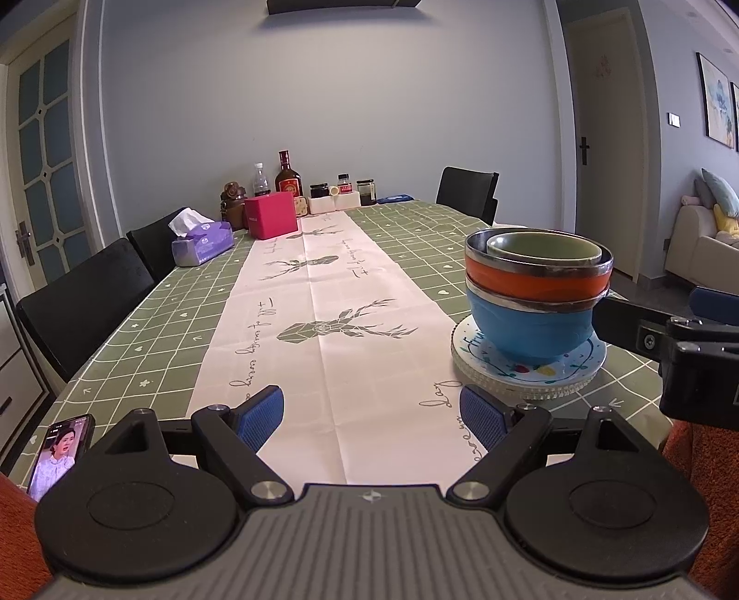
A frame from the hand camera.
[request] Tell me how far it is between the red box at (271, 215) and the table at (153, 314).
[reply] 50.0cm
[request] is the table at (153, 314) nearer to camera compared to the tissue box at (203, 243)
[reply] yes
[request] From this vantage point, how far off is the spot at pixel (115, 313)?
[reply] 54.9cm
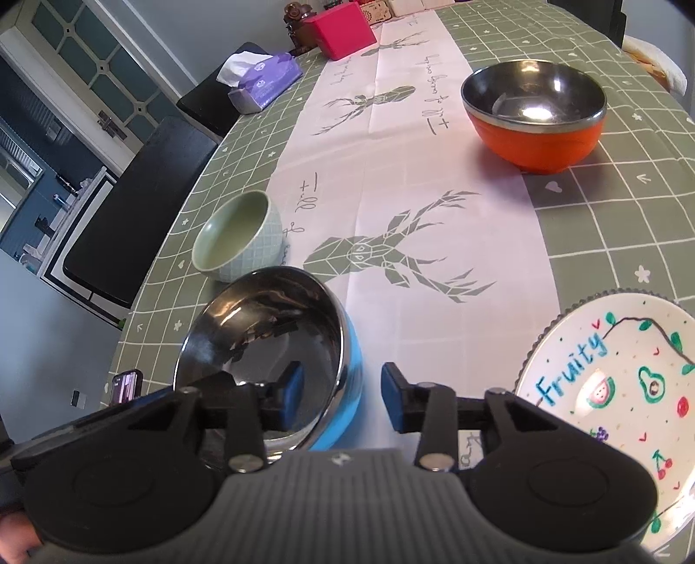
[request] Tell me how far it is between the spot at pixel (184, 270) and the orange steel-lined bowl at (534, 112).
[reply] 44.7cm
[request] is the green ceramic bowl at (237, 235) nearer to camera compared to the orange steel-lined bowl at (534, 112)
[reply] no
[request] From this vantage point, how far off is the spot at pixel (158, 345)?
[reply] 35.0cm
